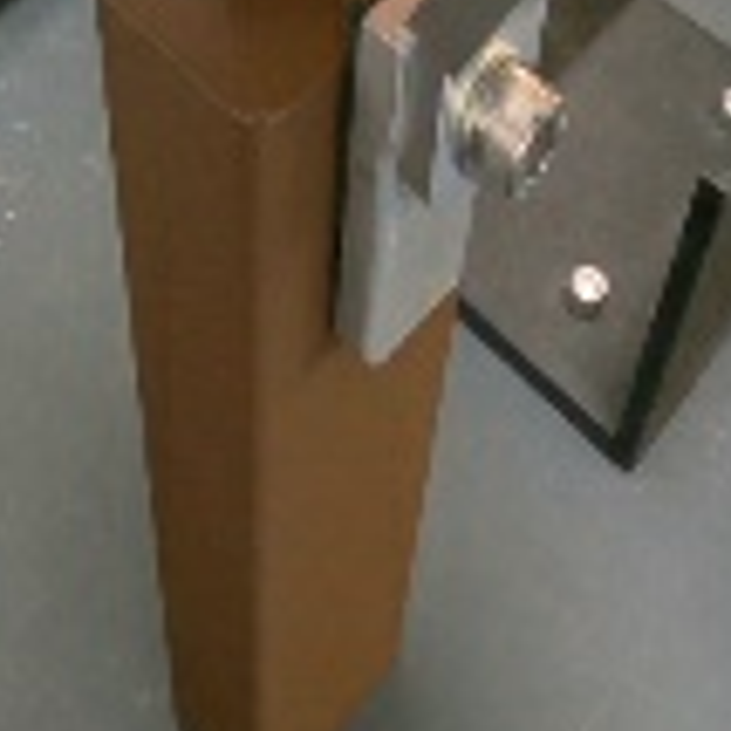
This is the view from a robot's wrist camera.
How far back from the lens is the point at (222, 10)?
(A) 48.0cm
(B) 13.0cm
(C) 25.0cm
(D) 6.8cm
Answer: B
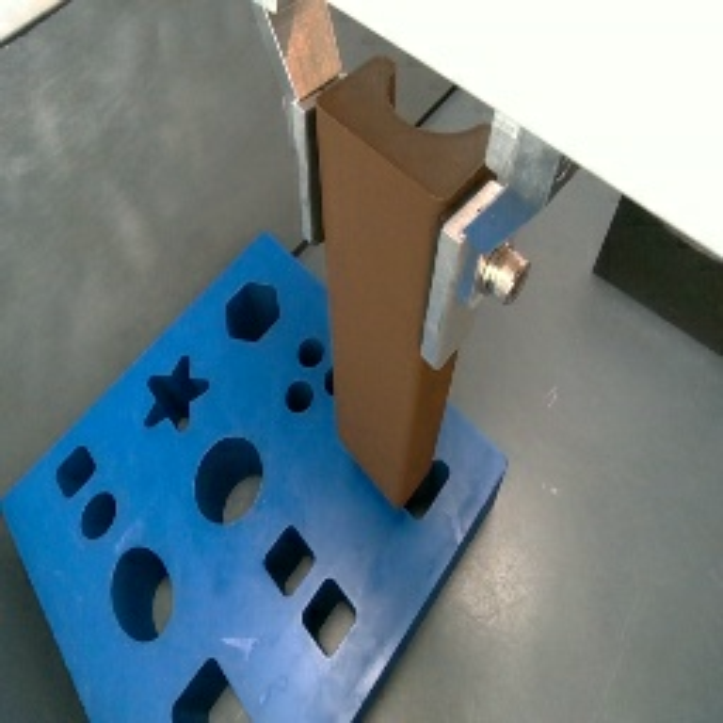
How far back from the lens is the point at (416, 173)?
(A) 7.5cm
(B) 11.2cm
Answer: B
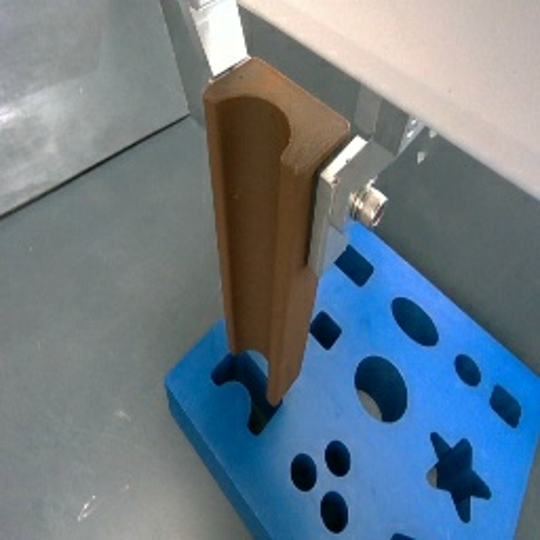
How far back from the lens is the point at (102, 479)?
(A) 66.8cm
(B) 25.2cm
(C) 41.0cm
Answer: B
